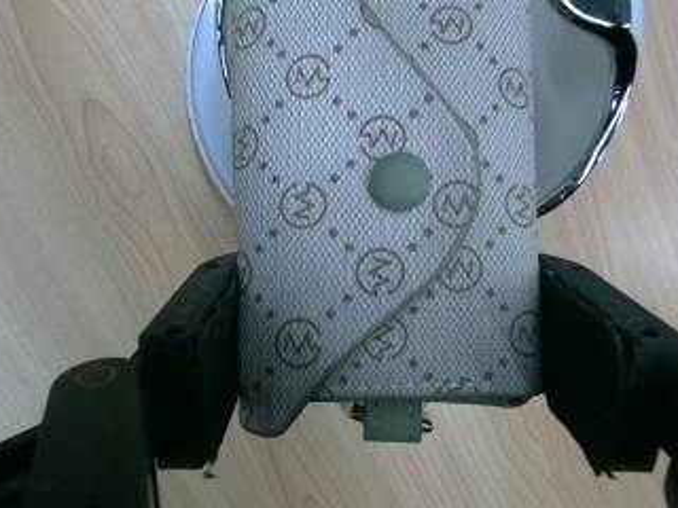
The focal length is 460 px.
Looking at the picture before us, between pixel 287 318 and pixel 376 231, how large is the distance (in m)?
0.020

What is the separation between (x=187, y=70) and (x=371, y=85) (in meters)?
0.146

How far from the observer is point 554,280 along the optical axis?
0.078 m

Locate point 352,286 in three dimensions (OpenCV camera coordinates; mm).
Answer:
(2, 5, 73)

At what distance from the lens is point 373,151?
0.074 metres

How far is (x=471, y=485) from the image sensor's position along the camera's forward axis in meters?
0.260

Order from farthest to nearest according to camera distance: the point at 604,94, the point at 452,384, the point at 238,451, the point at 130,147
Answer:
1. the point at 238,451
2. the point at 130,147
3. the point at 604,94
4. the point at 452,384

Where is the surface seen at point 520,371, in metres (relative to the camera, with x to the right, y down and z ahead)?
(0.030, 0.019, 0.075)

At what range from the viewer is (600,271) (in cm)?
26.7

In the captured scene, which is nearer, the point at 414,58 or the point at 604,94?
the point at 414,58

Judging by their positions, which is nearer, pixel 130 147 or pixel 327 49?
pixel 327 49

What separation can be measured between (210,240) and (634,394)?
0.184 metres

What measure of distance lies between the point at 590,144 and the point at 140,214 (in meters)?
0.179

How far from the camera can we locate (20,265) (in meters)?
0.197

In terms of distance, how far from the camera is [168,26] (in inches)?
7.94

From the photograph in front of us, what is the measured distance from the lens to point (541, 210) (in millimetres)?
144

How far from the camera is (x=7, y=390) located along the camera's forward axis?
0.200 metres
